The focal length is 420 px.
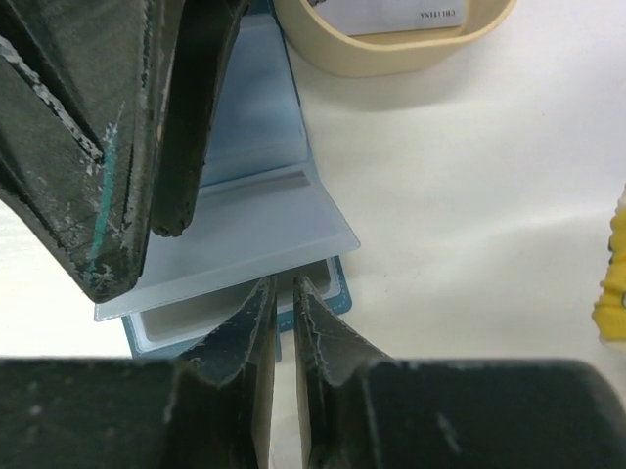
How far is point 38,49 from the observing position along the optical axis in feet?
0.258

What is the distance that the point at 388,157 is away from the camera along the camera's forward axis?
0.697 feet

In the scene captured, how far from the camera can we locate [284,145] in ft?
0.624

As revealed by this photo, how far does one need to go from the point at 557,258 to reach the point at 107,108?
0.768ft

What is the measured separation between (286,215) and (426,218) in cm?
8.5

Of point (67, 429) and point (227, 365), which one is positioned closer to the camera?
point (67, 429)

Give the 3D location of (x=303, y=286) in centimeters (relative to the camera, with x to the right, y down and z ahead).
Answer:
(-0.3, 1.6, 13.2)

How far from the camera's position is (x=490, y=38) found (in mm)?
222

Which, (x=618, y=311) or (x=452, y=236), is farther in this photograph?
(x=452, y=236)

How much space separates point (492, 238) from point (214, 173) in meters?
0.146

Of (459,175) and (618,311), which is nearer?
(618,311)

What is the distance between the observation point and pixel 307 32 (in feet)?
0.563

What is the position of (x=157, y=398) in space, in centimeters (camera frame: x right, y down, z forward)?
(-1.3, 1.4, 3.5)

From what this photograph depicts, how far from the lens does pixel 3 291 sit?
0.575ft

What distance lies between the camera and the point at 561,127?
0.234 meters

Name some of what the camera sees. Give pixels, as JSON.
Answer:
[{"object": "pale card", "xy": [394, 14]}]

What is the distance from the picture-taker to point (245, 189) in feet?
0.606

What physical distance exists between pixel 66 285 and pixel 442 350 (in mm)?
185
